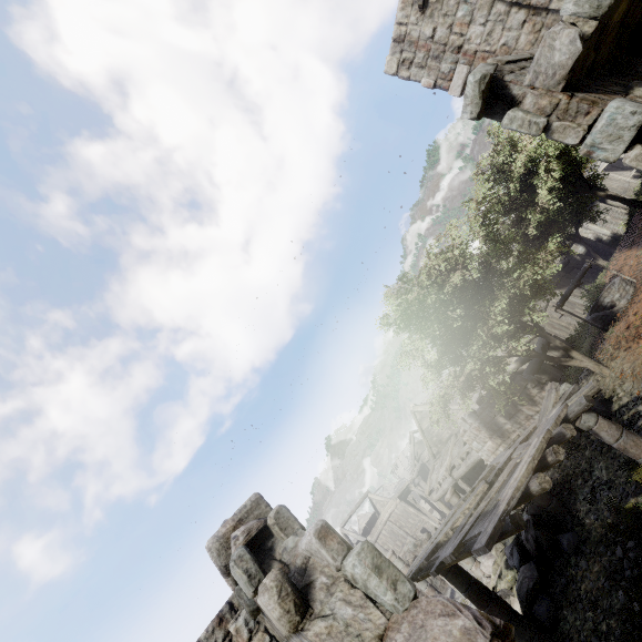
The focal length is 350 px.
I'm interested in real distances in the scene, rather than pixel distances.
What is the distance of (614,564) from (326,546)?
9070 millimetres

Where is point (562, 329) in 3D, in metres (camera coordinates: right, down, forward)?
(15.67, 0.57, 22.98)

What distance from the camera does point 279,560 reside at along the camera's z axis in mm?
3348

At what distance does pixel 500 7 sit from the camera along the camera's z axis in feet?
26.6

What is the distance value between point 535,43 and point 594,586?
41.0 feet

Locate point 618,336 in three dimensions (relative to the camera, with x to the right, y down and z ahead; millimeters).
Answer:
(9793, 510, 11690)

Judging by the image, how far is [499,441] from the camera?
46.0 ft

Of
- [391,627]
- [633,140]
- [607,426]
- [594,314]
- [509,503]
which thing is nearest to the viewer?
[391,627]

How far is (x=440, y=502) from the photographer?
24.2 meters

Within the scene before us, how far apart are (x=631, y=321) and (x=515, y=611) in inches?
362

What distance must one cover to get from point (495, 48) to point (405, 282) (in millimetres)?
7461

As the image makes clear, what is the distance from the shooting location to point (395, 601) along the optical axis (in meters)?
2.40

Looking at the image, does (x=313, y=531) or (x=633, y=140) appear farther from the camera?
(x=633, y=140)

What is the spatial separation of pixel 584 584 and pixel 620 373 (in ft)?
19.7

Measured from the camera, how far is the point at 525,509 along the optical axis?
12.4 metres

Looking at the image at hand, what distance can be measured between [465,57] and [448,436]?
20.8 meters

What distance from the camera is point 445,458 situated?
23.5m

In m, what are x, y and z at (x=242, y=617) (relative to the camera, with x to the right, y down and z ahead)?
(-1.19, 4.51, 5.44)

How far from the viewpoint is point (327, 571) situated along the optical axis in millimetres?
2931

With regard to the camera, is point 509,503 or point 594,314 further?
point 594,314

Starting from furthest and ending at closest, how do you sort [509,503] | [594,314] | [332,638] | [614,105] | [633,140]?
[594,314] > [509,503] > [633,140] > [614,105] > [332,638]

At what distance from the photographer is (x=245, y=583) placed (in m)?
3.22
